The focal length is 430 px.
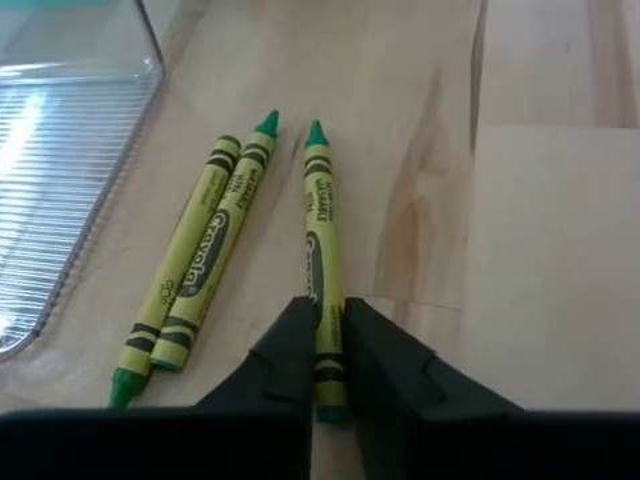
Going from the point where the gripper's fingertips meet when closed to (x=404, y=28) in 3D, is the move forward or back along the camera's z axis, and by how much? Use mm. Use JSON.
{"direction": "forward", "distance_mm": 31}

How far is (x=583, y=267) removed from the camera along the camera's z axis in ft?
0.31

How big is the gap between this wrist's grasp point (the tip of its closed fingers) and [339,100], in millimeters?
61

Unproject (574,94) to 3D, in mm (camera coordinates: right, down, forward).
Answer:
(65, -38, 115)

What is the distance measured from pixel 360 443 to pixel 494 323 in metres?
0.04

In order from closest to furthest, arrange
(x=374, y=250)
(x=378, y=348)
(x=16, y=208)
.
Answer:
1. (x=378, y=348)
2. (x=374, y=250)
3. (x=16, y=208)

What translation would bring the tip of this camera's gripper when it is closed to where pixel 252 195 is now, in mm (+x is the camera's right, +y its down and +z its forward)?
(-21, -31, 0)

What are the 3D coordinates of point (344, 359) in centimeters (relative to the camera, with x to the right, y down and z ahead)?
(0.5, 2.5, 9.1)

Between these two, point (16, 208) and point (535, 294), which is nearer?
point (535, 294)

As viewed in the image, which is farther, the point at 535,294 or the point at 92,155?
the point at 92,155

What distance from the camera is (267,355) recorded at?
74 mm

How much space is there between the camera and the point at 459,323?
9.2 cm

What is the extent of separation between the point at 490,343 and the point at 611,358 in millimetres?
22

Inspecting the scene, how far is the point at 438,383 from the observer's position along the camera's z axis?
66 mm

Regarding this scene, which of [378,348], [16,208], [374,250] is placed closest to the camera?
[378,348]

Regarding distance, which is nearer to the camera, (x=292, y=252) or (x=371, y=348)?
(x=371, y=348)

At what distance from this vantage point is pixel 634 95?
11.4cm

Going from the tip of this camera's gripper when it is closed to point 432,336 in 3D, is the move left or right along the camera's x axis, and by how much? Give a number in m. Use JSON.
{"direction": "right", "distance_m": 0.020}

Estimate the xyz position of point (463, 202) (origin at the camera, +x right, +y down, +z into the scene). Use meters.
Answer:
(0.034, -0.009, 0.104)

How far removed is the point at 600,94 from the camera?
0.376 ft

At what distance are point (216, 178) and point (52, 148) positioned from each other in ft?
0.23

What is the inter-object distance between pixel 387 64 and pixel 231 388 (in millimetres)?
109

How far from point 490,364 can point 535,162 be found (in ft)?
0.17

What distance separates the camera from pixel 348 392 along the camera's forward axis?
88 mm

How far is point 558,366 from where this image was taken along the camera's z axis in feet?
0.28

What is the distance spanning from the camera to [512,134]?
0.367ft

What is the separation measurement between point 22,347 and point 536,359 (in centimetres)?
11.8
